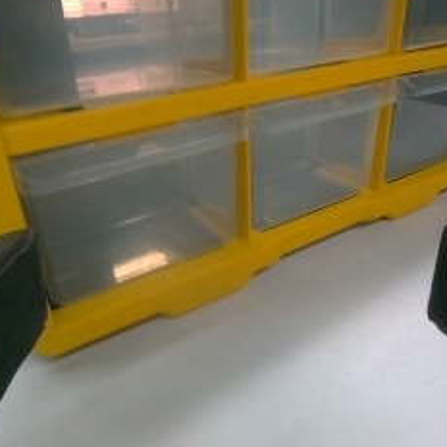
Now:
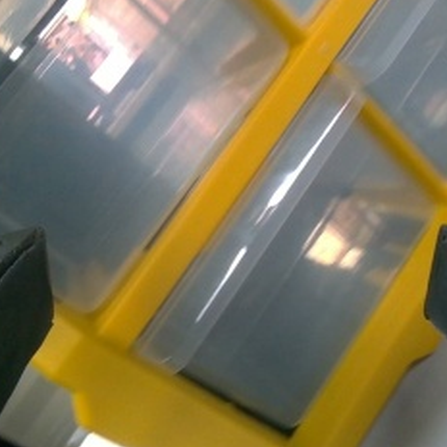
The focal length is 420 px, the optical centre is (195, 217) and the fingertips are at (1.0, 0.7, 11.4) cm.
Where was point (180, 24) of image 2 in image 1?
[182, 21]
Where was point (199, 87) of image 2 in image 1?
[160, 61]
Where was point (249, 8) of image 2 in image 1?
[229, 44]
